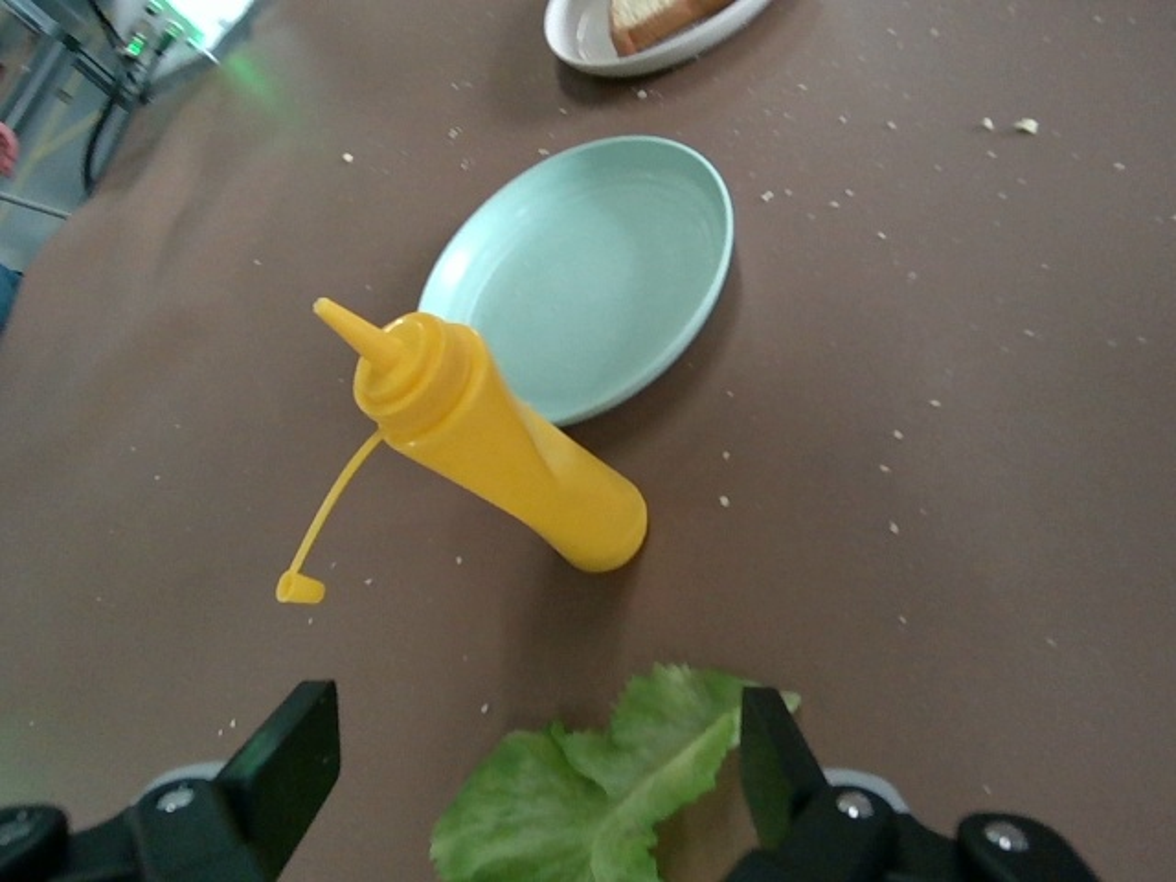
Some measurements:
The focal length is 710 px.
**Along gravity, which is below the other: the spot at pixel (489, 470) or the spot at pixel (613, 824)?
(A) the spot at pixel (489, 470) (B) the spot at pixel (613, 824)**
(B)

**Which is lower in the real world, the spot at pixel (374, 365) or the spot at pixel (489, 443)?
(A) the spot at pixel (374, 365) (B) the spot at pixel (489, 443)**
(B)

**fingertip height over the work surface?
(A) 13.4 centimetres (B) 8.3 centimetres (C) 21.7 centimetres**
(A)

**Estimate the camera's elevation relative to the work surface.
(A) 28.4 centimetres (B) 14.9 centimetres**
(A)

